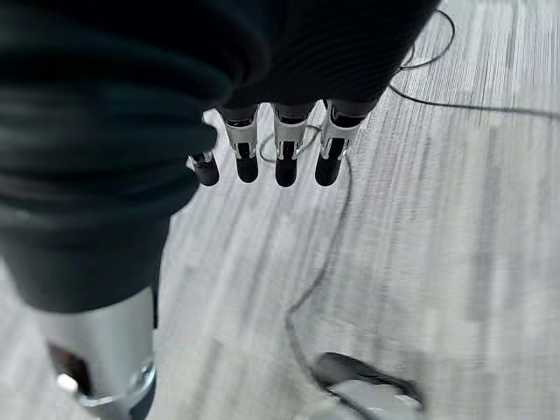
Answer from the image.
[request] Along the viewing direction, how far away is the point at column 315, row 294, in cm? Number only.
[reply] 60.4
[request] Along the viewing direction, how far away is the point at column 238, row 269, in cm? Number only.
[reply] 67.4
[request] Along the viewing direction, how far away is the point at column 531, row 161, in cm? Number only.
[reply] 55.9
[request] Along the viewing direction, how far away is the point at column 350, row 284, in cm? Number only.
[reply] 58.7
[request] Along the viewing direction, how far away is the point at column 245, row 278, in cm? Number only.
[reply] 66.3
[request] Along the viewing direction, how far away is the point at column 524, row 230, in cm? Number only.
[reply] 53.1
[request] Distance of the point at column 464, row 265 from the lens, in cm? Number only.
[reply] 54.2
